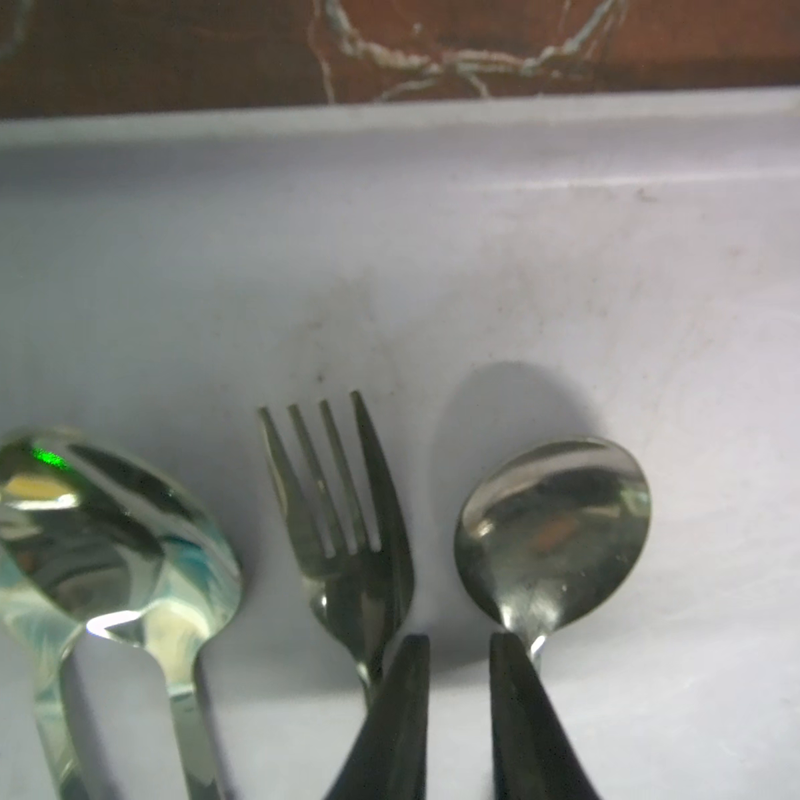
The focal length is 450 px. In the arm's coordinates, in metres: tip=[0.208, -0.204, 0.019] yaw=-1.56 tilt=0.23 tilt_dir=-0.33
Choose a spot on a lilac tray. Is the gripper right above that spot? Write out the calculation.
Lilac tray: pixel (720, 277)
Going straight down, the gripper lands at: (456, 635)
Offset right in the image ≈ 0.050 m
Offset up in the image ≈ 0.071 m
Image right, in the arm's axes = (cos(yaw), sin(yaw)) = (cos(-1.56), sin(-1.56)) = (0.011, -1.000)
Image up, in the arm's axes = (-sin(yaw), cos(yaw)) = (1.000, 0.011)
Move = offset right × image right + offset up × image up = 0.050 × (0.011, -1.000) + 0.071 × (1.000, 0.011) = (0.072, -0.049) m
Target = tip + move = (0.208, -0.204) + (0.072, -0.049) = (0.280, -0.253) m
Length of the move = √(0.072² + (-0.049)²) = 0.087 m
Lined up (within 0.02 m)? 0.087 ≥ 0.02, so no
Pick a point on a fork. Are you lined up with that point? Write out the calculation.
Fork: pixel (356, 585)
Going straight down, the gripper lands at: (456, 635)
Offset right in the image ≈ -0.020 m
Offset up in the image ≈ 0.015 m
Image right, in the arm's axes = (cos(yaw), sin(yaw)) = (cos(-1.56), sin(-1.56)) = (0.011, -1.000)
Image up, in the arm's axes = (-sin(yaw), cos(yaw)) = (1.000, 0.011)
Move = offset right × image right + offset up × image up = -0.020 × (0.011, -1.000) + 0.015 × (1.000, 0.011) = (0.015, 0.020) m
Target = tip + move = (0.208, -0.204) + (0.015, 0.020) = (0.223, -0.184) m
Length of the move = √(0.015² + 0.020²) = 0.025 m
Lined up (within 0.02 m)? 0.025 ≥ 0.02, so no
